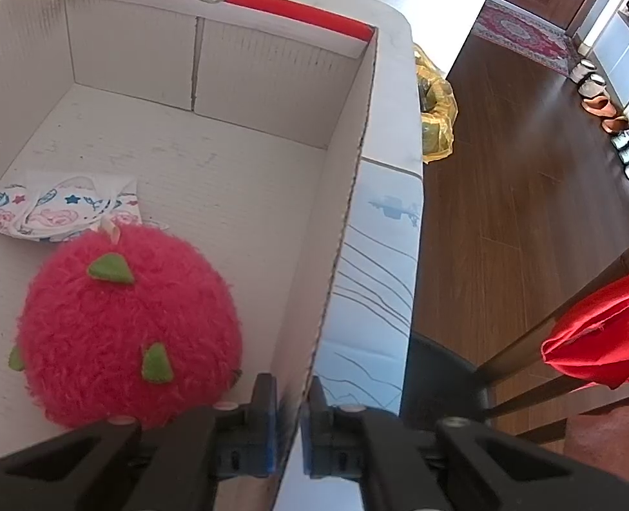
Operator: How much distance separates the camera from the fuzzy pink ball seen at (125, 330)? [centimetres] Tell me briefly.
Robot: Roughly 15.9 cm.
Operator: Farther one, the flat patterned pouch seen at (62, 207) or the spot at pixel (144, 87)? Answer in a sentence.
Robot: The spot at pixel (144, 87), it's more distant.
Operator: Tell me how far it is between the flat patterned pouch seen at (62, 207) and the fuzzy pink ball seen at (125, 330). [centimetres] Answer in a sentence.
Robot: My estimate is 12.8 cm.
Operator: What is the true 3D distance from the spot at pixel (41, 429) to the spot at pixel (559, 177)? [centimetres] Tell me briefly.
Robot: Looks like 189.7 cm.
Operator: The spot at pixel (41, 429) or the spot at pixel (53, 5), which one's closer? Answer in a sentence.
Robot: Pretty sure it's the spot at pixel (41, 429).
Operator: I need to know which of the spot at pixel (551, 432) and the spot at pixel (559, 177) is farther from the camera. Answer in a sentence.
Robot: The more distant is the spot at pixel (559, 177).
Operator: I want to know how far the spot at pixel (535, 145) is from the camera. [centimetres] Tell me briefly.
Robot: About 175.8 cm from the camera.
